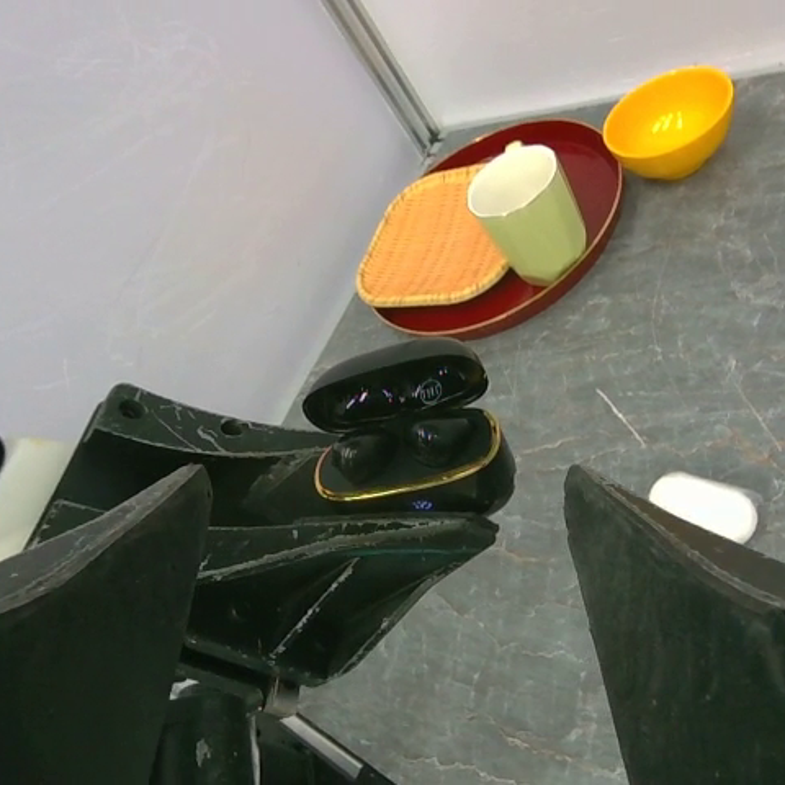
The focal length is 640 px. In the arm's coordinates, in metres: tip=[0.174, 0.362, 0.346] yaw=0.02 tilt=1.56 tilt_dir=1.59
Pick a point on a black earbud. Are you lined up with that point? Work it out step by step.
Black earbud: at (435, 440)
Spot straight below the gripper: (447, 532)
Error right in the picture ≈ 0.006 m
Error up in the picture ≈ 0.018 m
Picture right, in the arm's axes = (cos(yaw), sin(yaw)) = (cos(0.02), sin(0.02)) = (1.000, 0.020)
Picture up, in the arm's axes = (-sin(yaw), cos(yaw)) = (-0.020, 1.000)
Move = error right × picture right + error up × picture up = 0.006 × (1.000, 0.020) + 0.018 × (-0.020, 1.000) = (0.006, 0.018) m
New position = tip + move = (0.174, 0.362) + (0.006, 0.018) = (0.180, 0.380) m
Distance to move = √(0.006² + 0.018²) = 0.019 m
Lined up (within 0.02 m)? 0.019 < 0.02, so yes
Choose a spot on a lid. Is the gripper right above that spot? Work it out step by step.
Lid: at (403, 380)
Spot straight below the gripper: (447, 532)
Error right in the picture ≈ 0.003 m
Error up in the picture ≈ 0.033 m
Picture right, in the arm's axes = (cos(yaw), sin(yaw)) = (cos(0.02), sin(0.02)) = (1.000, 0.020)
Picture up, in the arm's axes = (-sin(yaw), cos(yaw)) = (-0.020, 1.000)
Move = error right × picture right + error up × picture up = 0.003 × (1.000, 0.020) + 0.033 × (-0.020, 1.000) = (0.002, 0.033) m
New position = tip + move = (0.174, 0.362) + (0.002, 0.033) = (0.176, 0.395) m
Distance to move = √(0.002² + 0.033²) = 0.033 m
Lined up (within 0.02 m)? 0.033 ≥ 0.02, so no
